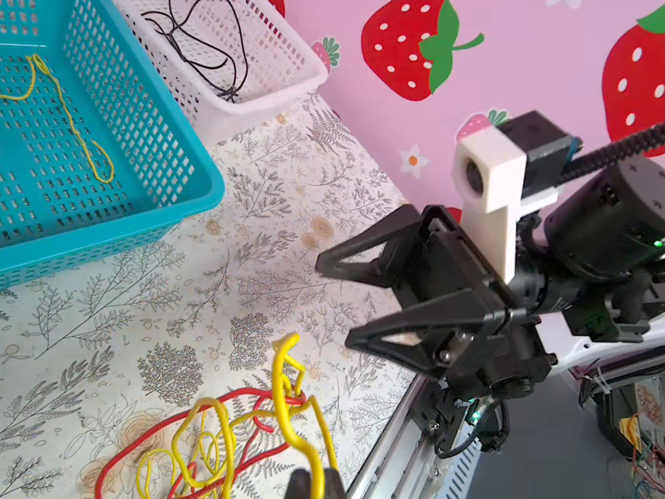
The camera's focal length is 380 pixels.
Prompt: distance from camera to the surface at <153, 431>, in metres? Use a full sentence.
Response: Along the camera's viewing axis, the surface at <153, 431> is 0.322m out.

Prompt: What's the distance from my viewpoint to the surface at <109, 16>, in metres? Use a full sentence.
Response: From where the picture was taken, the surface at <109, 16> is about 0.410m away.

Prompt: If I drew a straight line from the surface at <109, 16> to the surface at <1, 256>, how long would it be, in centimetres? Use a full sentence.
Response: The direct distance between the surface at <109, 16> and the surface at <1, 256> works out to 29.4cm.

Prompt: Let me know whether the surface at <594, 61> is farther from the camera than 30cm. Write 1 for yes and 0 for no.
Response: 1

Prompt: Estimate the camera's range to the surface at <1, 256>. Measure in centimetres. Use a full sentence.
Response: The camera is separated from the surface at <1, 256> by 23.9cm.

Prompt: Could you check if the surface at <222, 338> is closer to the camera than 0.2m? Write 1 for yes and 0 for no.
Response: 0

